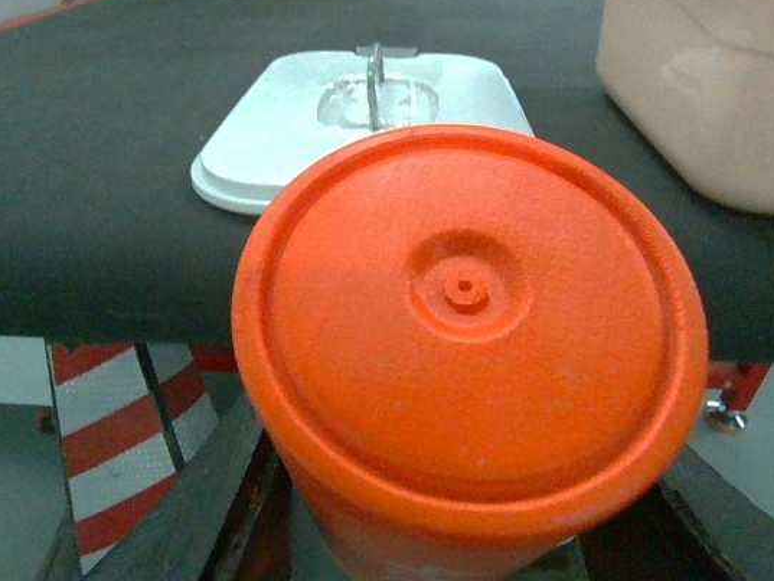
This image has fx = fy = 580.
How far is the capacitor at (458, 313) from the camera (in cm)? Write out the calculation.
Real span ≈ 4.7 cm
Edge pixels: (365, 139), (577, 536)
Span in the image = √((577 − 365)² + (536 − 139)²) = 450 px
Depth = focal length × real span / span in the image = 580 × 4.7 / 450 = 6.1 cm
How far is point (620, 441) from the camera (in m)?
0.058
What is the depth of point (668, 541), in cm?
6.7
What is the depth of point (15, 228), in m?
0.352
